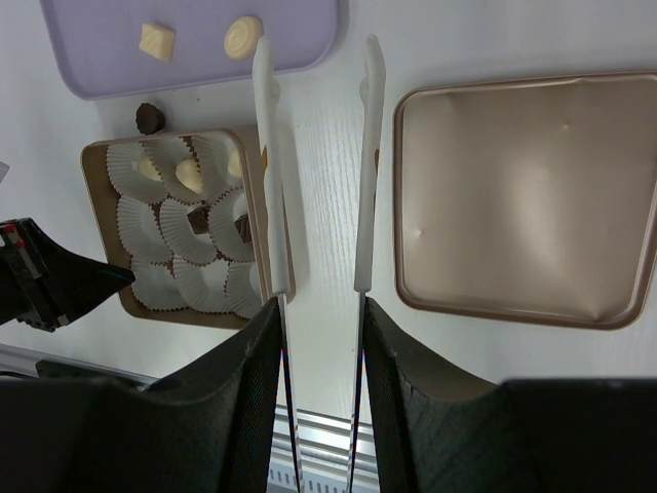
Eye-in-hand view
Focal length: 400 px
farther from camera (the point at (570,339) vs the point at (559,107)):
The point at (570,339)
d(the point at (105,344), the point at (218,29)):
447 millimeters
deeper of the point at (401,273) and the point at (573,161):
The point at (401,273)
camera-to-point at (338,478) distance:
481 millimeters
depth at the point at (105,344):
561 millimeters
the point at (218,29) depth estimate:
347 millimeters
